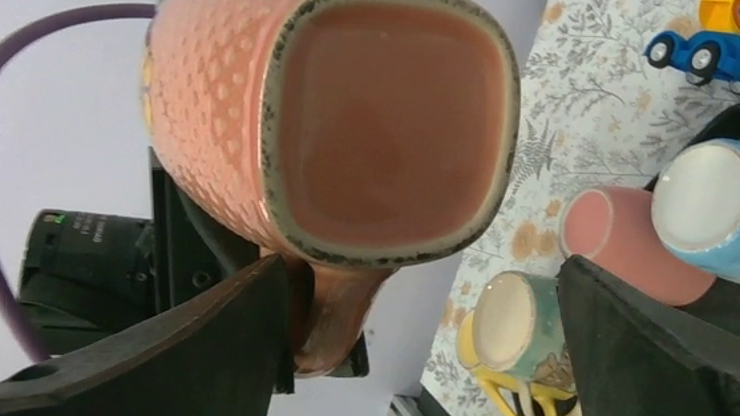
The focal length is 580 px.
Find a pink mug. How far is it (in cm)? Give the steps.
Location: (609, 234)
Edge pixels: (569, 203), (714, 277)
Apparent size = sqrt((714 - 569)^2 + (277 - 203)^2) = 163 px
Actual size ≈ 12.1 cm
Distance = focal length * actual size / apparent size = 580 * 12.1 / 163 = 43.1 cm
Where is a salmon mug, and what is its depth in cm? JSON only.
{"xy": [331, 72], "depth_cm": 9.1}
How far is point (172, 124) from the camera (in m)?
0.115
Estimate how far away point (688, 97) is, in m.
0.505
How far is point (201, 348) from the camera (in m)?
0.094
